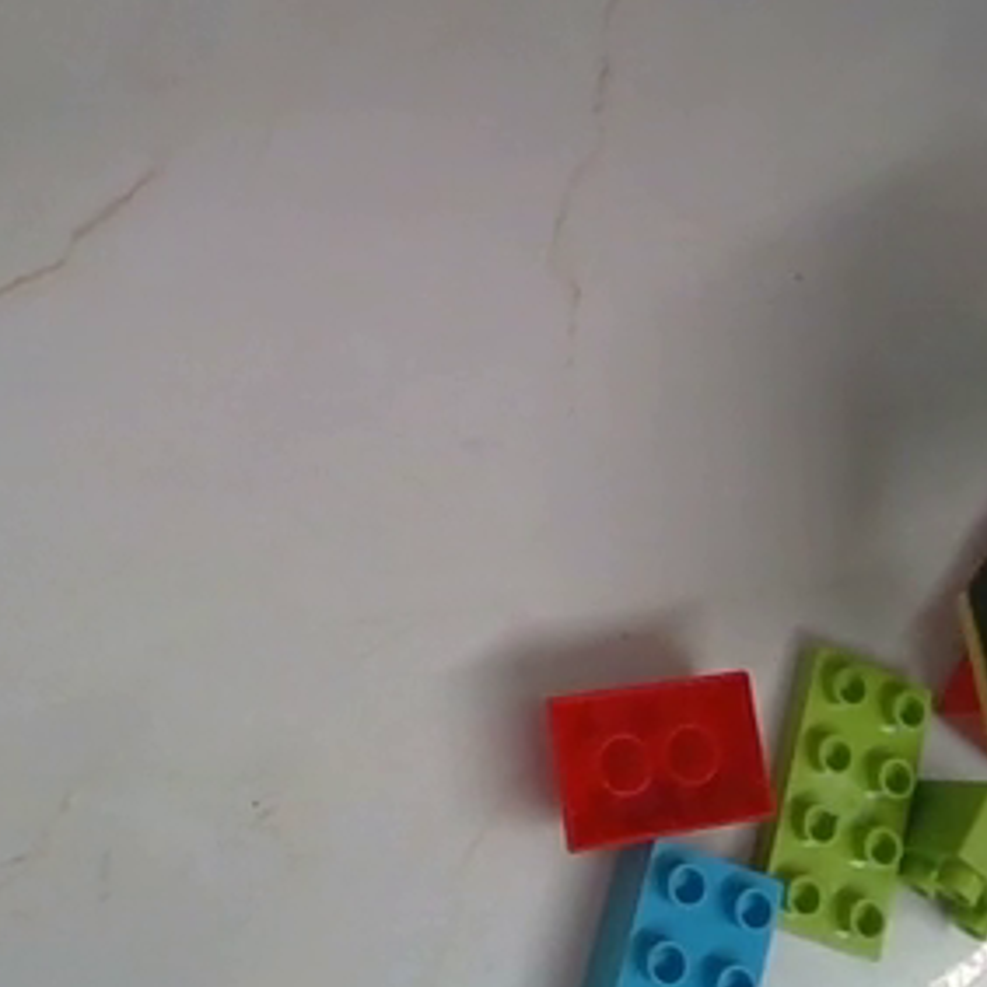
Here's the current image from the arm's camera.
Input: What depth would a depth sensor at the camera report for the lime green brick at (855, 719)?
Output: roughly 32 centimeters
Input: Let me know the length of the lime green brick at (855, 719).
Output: roughly 6 centimeters
